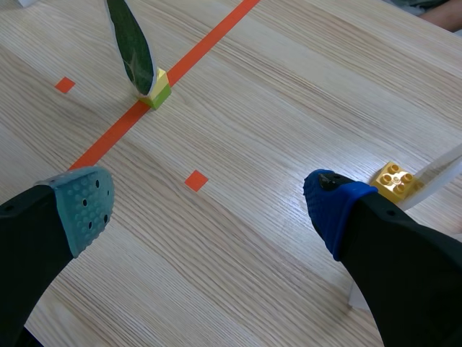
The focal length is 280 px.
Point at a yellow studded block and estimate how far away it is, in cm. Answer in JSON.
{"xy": [161, 92], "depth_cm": 34.0}
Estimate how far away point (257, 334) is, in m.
0.261
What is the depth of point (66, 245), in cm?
9.6
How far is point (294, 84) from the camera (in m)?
0.367
